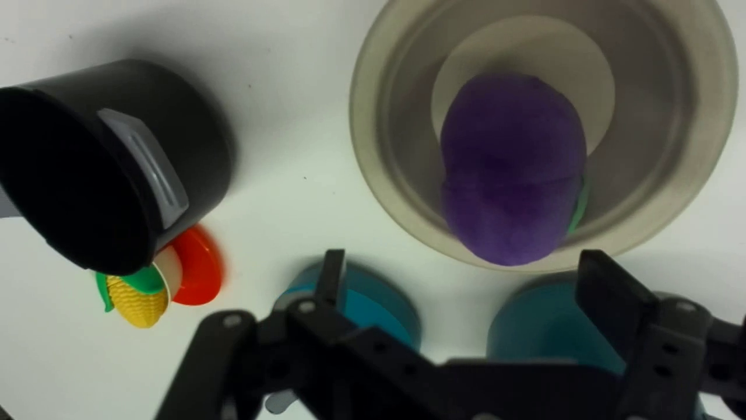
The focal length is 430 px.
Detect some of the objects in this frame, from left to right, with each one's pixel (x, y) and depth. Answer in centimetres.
1. black pot: [110, 163], 28.2 cm
2. yellow toy corn: [142, 310], 31.8 cm
3. teal cup: [370, 300], 27.9 cm
4. purple plush eggplant: [513, 146], 16.4 cm
5. teal cup: [543, 322], 24.3 cm
6. beige bowl: [653, 84], 17.5 cm

